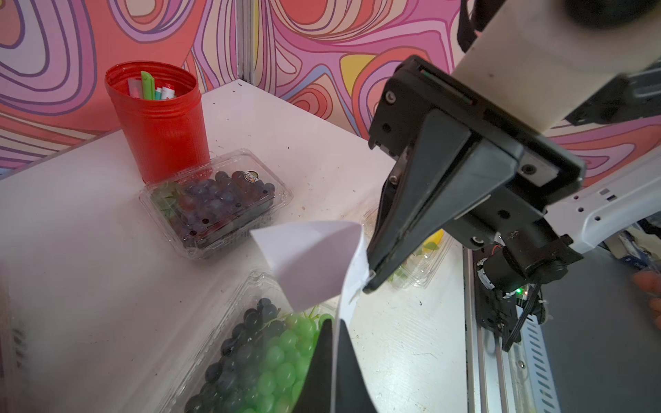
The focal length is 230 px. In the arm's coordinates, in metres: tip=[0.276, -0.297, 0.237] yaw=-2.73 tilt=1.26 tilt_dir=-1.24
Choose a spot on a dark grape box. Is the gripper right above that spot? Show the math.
Dark grape box: pixel (221, 198)
Going straight down, the gripper lands at: (332, 333)
Offset right in the image ~ -0.119 m
Offset up in the image ~ 0.199 m
Image right, in the arm's axes = (cos(yaw), sin(yaw)) = (cos(-2.73), sin(-2.73)) = (-0.916, -0.400)
Image up, in the arm's axes = (-sin(yaw), cos(yaw)) = (0.400, -0.916)
Move = offset right * image right + offset up * image up = -0.119 * (-0.916, -0.400) + 0.199 * (0.400, -0.916) = (0.189, -0.135) m
New position = tip + move = (0.276, -0.297) + (0.189, -0.135) = (0.465, -0.432) m
Length of the move = sqrt(0.189**2 + (-0.135)**2) = 0.232 m
Lined up (within 0.02 m)? 0.232 >= 0.02, so no
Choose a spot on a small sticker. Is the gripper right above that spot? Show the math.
Small sticker: pixel (251, 175)
Going straight down, the gripper lands at: (332, 333)
Offset right in the image ~ -0.091 m
Offset up in the image ~ 0.251 m
Image right, in the arm's axes = (cos(yaw), sin(yaw)) = (cos(-2.73), sin(-2.73)) = (-0.916, -0.400)
Image up, in the arm's axes = (-sin(yaw), cos(yaw)) = (0.400, -0.916)
Move = offset right * image right + offset up * image up = -0.091 * (-0.916, -0.400) + 0.251 * (0.400, -0.916) = (0.184, -0.194) m
New position = tip + move = (0.276, -0.297) + (0.184, -0.194) = (0.460, -0.491) m
Length of the move = sqrt(0.184**2 + (-0.194)**2) = 0.267 m
Lined up (within 0.02 m)? 0.267 >= 0.02, so no
